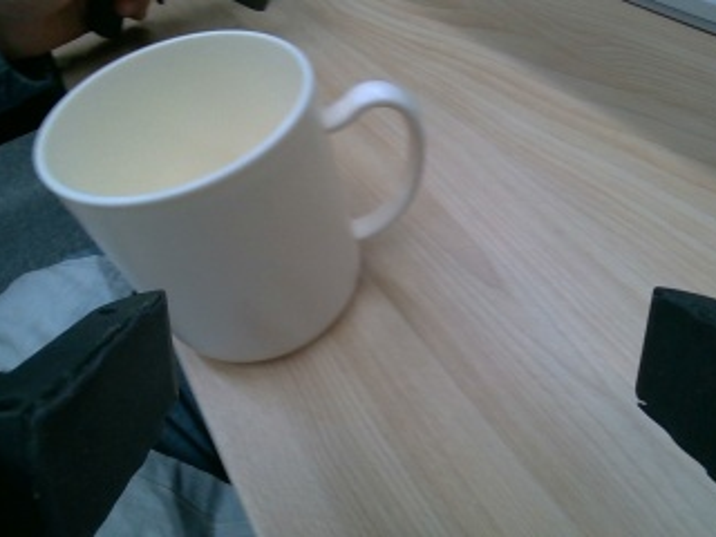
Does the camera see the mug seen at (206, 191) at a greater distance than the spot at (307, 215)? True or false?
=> False
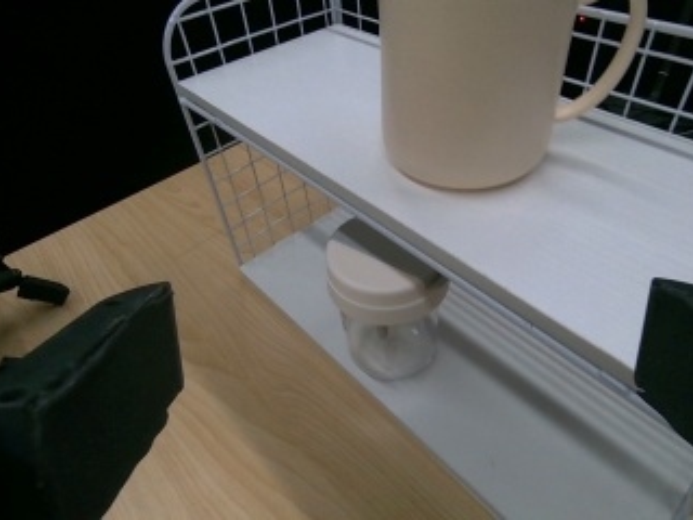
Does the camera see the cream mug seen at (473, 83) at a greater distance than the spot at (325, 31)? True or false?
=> False
